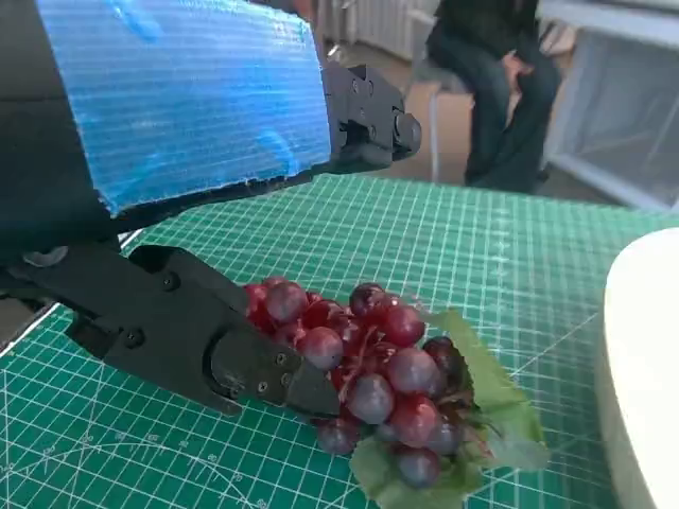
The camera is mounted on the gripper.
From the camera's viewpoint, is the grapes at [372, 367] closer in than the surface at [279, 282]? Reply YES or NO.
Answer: YES
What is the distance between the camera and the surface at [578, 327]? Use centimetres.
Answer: 24.2 cm.
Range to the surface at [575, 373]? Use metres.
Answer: 0.219 m, roughly.
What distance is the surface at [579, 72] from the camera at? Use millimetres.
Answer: Somewhere near 1584 mm.
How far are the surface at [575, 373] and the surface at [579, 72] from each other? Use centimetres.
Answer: Roughly 176.3 cm in a straight line.
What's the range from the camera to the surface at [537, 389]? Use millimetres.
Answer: I'd say 212 mm.
